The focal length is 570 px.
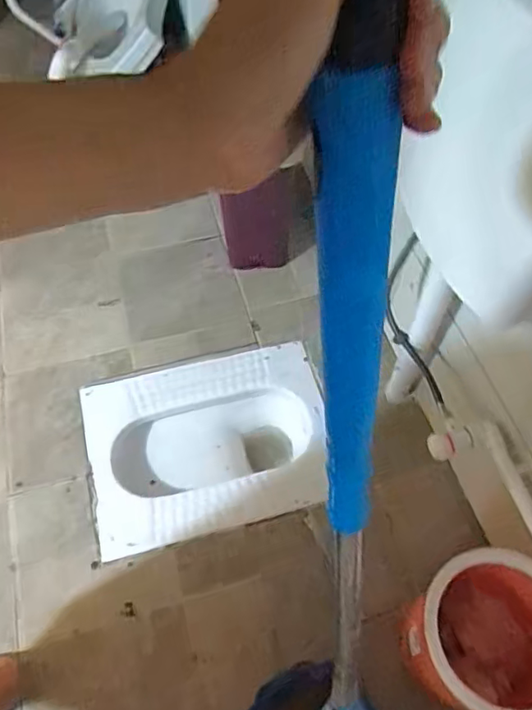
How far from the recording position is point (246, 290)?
4.564 ft

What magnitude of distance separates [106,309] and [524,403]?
95.4cm

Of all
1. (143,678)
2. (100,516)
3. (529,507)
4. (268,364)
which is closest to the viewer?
(529,507)

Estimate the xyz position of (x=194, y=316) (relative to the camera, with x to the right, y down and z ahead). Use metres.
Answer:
(-0.173, -0.092, 1.366)

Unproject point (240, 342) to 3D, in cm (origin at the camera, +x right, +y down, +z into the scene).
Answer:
(-5.8, -3.0, 132.5)

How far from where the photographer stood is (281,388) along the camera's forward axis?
1.27 m

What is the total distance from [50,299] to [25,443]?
36.1 centimetres

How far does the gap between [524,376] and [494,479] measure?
0.587 feet

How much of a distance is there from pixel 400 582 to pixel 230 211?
34.92 inches

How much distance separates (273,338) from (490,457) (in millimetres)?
565

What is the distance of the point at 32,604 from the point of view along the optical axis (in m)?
1.04

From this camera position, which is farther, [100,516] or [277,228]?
[277,228]

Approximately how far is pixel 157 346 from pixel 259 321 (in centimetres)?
24.6

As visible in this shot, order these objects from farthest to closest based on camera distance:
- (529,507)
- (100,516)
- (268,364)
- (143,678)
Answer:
(268,364) → (100,516) → (143,678) → (529,507)

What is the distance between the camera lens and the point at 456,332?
1.02 meters

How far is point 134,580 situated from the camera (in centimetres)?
106.2

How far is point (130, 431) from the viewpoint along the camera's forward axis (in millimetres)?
1211

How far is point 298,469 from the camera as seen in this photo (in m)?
1.14

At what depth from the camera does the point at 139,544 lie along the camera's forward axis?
1095mm

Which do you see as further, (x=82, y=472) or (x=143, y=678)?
(x=82, y=472)

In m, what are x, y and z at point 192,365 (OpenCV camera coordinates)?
(-0.165, 0.023, 1.276)

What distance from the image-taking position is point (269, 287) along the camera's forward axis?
137.4 centimetres
